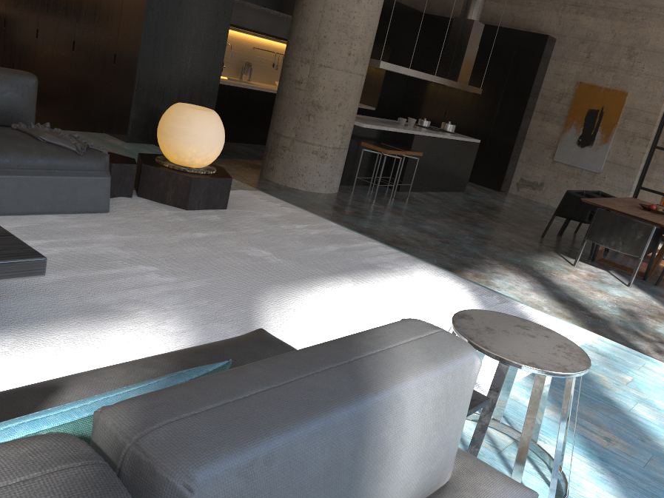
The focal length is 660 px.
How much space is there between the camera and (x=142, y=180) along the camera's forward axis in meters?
4.43

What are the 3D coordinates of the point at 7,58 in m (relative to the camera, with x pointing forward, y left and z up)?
(7.54, 3.67, 2.16)

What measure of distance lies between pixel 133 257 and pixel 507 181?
1074 centimetres

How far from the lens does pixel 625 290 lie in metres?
7.28

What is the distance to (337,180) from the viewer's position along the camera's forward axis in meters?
8.72

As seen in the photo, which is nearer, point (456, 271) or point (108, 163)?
point (108, 163)

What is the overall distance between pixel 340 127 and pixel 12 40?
3.87 meters

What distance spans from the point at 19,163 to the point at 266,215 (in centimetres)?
178

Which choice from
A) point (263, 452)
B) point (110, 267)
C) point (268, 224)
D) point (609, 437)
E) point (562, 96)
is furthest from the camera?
point (562, 96)

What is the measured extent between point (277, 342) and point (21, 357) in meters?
0.94

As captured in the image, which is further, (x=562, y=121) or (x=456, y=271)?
(x=562, y=121)

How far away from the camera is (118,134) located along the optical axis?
6330mm

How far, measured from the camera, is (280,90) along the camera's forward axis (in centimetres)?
836

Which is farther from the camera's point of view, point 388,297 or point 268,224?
point 268,224

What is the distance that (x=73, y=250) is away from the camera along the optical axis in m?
3.23

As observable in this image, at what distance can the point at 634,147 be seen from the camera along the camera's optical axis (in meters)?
11.7

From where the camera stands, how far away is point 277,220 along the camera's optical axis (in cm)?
473

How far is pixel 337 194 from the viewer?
871 centimetres

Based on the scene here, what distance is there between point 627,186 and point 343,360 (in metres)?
12.0

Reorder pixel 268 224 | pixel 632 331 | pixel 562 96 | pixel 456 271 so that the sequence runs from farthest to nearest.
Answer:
pixel 562 96
pixel 456 271
pixel 632 331
pixel 268 224

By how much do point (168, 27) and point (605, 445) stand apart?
17.3ft

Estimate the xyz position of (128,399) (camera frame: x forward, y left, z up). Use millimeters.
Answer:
(880, 272, -202)

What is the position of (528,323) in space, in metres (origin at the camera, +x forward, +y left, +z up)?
(2.26, -0.68, -0.26)
